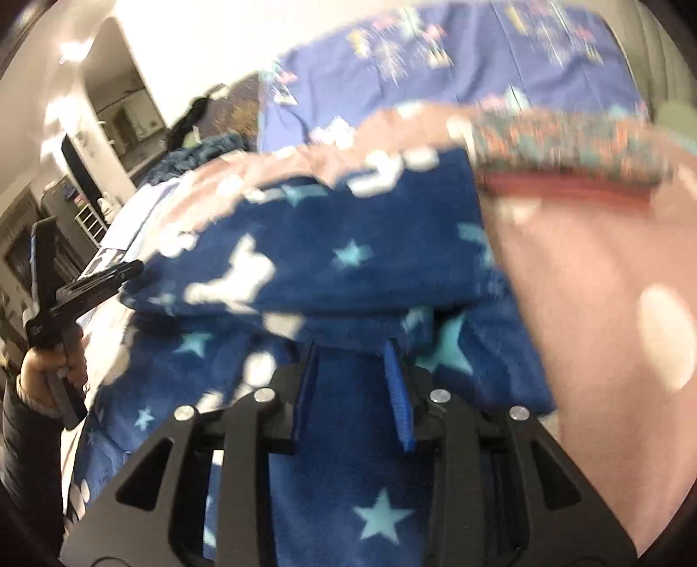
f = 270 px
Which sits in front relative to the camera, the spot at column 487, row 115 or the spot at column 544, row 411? The spot at column 544, row 411
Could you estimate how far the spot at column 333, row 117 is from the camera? Approximately 82.9 cm
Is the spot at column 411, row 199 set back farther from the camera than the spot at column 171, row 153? No
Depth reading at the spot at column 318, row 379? Approximately 14.4 cm
